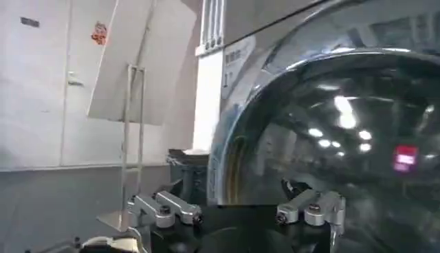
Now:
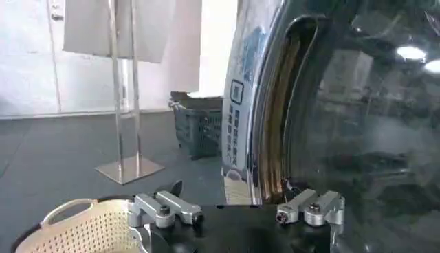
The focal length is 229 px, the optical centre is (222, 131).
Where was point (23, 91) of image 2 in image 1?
[30, 146]
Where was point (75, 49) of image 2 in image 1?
[96, 115]
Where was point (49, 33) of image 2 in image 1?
[63, 96]
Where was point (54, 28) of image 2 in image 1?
[69, 92]
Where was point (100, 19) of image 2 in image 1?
[118, 94]
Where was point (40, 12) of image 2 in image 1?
[58, 78]
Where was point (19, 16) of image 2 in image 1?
[41, 83]
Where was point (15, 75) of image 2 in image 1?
[26, 132]
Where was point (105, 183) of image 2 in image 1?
[106, 230]
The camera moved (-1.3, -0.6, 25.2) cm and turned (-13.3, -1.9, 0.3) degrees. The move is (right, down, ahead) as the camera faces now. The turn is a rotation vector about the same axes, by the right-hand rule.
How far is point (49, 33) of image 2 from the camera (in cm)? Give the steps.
Match in image 1: (63, 96)
Lens distortion: small
Without the rotation = (63, 96) rotated by (13.3, 1.9, -0.3) degrees = (64, 41)
Shift in x = 64 - 49 = 15 px
Pixels from centre = 64 - 222 = -158 px
Depth = (focal length * move right - pixels from centre * move ahead) / shift = (229 * (-1.3) - (-158) * 25.2) / 15 = (-297.7 - (-3981.6)) / 15 = 3683.9 / 15 = 245.6 cm
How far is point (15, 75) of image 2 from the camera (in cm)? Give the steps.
Match in image 1: (26, 132)
Lens distortion: small
Without the rotation = (26, 132) rotated by (13.3, 1.9, -0.3) degrees = (34, 80)
Shift in x = 34 - 15 = 19 px
Pixels from centre = 34 - 222 = -188 px
Depth = (focal length * move right - pixels from centre * move ahead) / shift = (229 * (-1.3) - (-188) * 25.2) / 19 = (-297.7 - (-4737.6)) / 19 = 4439.9 / 19 = 233.7 cm
